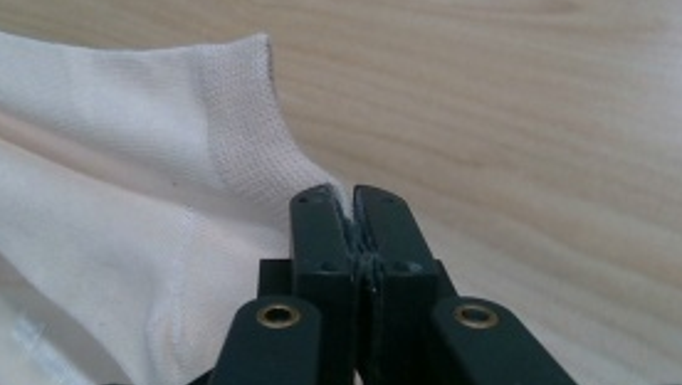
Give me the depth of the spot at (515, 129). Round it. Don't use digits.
twenty-one centimetres
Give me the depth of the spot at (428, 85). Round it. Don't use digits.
twenty-three centimetres
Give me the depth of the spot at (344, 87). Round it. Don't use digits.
twenty-three centimetres
